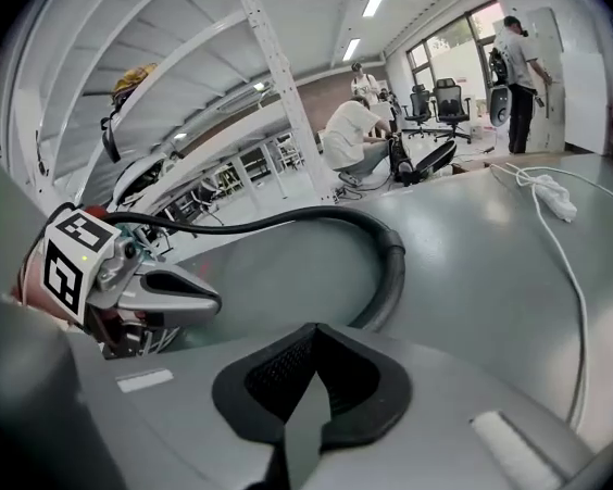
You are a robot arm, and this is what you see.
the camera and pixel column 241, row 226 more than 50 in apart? no
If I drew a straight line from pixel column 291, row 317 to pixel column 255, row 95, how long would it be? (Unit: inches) They're about 239.0 in apart.
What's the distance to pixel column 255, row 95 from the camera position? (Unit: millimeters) Approximately 3841 mm.
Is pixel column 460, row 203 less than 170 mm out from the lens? no
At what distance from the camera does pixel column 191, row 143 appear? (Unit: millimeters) Roughly 4713 mm from the viewpoint.
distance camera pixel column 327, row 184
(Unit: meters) Around 0.538 m.
